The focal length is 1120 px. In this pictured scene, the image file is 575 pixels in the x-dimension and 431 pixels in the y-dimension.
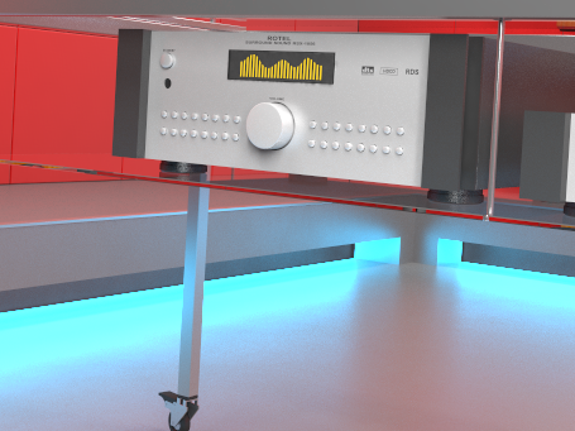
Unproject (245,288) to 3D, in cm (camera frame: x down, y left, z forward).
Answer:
(22, 12, 337)

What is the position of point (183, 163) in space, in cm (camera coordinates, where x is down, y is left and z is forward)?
(-6, 12, 127)

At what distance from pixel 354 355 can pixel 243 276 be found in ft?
3.56

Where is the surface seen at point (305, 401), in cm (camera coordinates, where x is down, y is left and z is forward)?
(35, -3, 216)

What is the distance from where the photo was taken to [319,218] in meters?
3.59

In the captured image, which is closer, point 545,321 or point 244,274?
point 545,321

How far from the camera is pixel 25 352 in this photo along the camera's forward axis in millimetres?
2438

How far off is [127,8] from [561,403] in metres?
1.40

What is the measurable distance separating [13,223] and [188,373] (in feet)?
2.93

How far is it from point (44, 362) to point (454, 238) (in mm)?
2001

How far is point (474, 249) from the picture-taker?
13.8 ft

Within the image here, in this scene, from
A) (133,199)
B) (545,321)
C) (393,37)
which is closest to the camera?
(393,37)

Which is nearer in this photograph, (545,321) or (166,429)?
(166,429)

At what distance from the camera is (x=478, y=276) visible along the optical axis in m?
3.88

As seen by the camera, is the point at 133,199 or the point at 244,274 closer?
the point at 133,199

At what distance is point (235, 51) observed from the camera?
3.80ft

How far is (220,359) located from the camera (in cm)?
246

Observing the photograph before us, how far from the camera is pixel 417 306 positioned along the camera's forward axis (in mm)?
3230

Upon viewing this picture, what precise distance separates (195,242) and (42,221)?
92 centimetres

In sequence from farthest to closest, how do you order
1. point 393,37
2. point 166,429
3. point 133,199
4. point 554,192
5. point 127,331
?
point 133,199 > point 127,331 > point 166,429 > point 393,37 > point 554,192

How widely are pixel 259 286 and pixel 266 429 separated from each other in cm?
147

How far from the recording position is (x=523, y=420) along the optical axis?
6.92 ft

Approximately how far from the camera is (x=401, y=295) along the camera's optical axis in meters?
3.41
